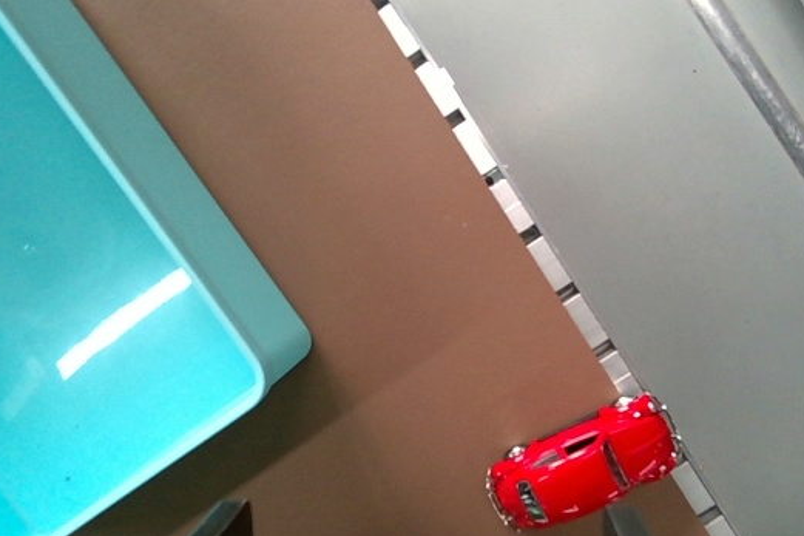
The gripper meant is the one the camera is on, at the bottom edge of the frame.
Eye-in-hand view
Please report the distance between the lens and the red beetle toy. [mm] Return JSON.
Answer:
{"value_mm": 321}
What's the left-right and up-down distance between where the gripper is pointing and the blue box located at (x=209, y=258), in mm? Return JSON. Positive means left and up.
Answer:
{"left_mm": 113, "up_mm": 65}
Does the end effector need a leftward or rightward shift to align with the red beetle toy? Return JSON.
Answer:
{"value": "right"}
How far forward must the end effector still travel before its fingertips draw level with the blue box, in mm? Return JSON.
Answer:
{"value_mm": 126}
